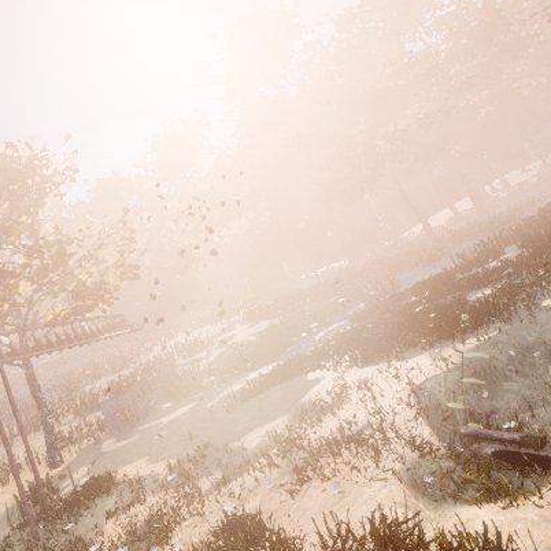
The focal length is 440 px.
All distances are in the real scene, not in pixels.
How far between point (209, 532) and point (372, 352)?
8410mm

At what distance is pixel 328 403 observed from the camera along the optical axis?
550 inches

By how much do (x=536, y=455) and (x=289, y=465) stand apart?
5081mm

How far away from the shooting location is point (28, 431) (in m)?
34.5

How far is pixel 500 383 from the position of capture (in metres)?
11.0

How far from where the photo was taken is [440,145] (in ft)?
183

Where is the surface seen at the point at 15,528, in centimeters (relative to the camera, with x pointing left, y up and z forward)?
(917, -874, 1556)

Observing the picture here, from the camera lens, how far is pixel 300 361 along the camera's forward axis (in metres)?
22.1

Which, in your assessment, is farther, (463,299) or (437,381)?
(463,299)

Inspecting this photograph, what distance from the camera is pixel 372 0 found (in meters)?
52.9

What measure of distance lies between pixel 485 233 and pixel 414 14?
30694 mm

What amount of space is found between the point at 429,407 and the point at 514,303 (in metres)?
4.77

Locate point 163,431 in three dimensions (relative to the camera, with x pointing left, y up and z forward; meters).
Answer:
(5.73, -7.58, 22.56)

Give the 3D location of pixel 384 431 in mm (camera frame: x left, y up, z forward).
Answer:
(-2149, -3122, 10116)

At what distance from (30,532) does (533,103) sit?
85.7 m

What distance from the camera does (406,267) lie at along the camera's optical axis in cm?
4375

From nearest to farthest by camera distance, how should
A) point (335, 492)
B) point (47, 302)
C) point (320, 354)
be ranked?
1. point (335, 492)
2. point (320, 354)
3. point (47, 302)

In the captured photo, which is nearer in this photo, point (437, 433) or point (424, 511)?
point (424, 511)

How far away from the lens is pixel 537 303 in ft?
43.1

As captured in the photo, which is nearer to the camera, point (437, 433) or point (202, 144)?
point (437, 433)

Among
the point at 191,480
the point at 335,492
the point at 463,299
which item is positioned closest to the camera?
the point at 335,492

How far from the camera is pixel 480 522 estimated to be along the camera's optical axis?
7555 mm

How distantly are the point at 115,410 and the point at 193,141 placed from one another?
37762mm
